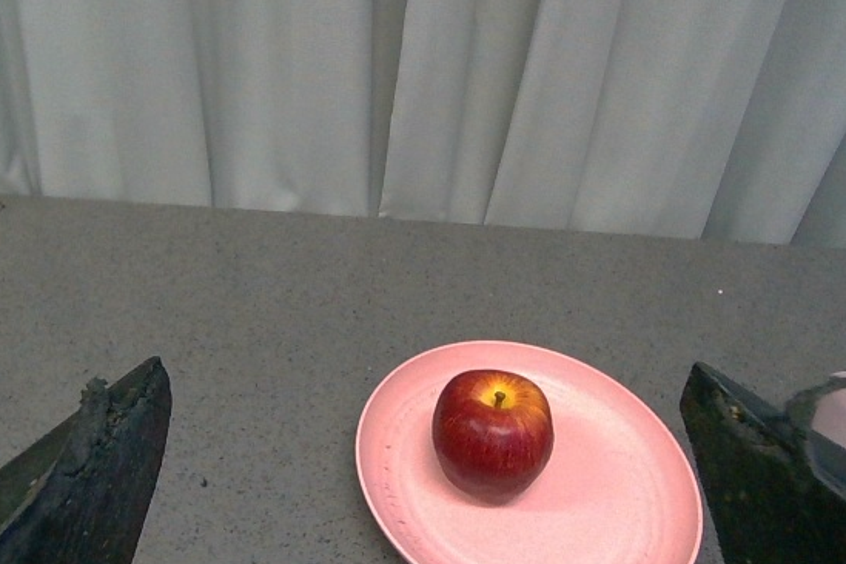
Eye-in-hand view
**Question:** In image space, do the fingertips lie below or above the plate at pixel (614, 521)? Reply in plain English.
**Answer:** The fingertips appear above the plate at pixel (614, 521) in the frame.

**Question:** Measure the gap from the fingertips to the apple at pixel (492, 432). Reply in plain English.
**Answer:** Around 29.0 cm to the apple at pixel (492, 432).

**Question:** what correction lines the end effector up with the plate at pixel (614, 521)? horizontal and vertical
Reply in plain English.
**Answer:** Just 15.3 cm to the right and 27.4 cm down.

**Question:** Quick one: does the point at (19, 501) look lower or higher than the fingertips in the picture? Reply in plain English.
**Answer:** In the picture, the point at (19, 501) appears lower than the fingertips.

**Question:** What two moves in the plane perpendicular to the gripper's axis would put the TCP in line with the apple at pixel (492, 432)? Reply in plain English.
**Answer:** To line the gripper up with the apple at pixel (492, 432) in its own frame, it should move 6.8 cm to the right and 20.5 cm down.

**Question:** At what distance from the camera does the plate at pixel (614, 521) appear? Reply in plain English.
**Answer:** Roughly 39.7 cm from the viewpoint.

